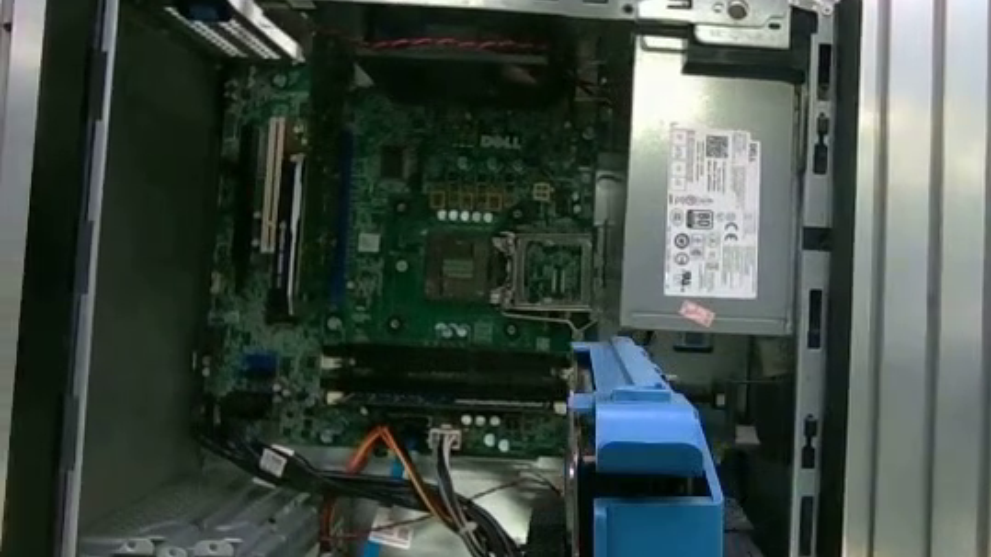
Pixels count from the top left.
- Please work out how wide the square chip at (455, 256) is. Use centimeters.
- about 4.1 cm
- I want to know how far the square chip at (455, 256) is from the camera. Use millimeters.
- about 470 mm
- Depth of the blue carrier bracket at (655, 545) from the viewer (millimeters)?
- about 113 mm
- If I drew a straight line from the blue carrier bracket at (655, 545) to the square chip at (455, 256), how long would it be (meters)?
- about 0.372 m
